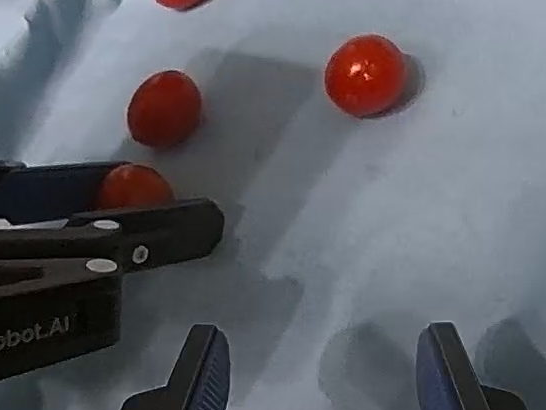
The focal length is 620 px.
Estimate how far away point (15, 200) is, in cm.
17.9
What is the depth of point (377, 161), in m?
0.196
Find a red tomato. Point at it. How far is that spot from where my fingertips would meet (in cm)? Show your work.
Where the fingertips would meet: at (333, 351), depth ≈ 12.9 cm
Red tomato: at (367, 71), depth ≈ 19.4 cm
Ahead = object depth − fingertip depth = 19.4 − 12.9 = 6.5 cm
Right of the fingertips ≈ 1.1 cm
Down from the fingertips ≈ -7.2 cm
Straight-line distance = √(ahead² + right² + down²) = √(6.5² + 1.1² + (-7.2)²) = 9.8 cm
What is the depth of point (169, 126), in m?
0.219
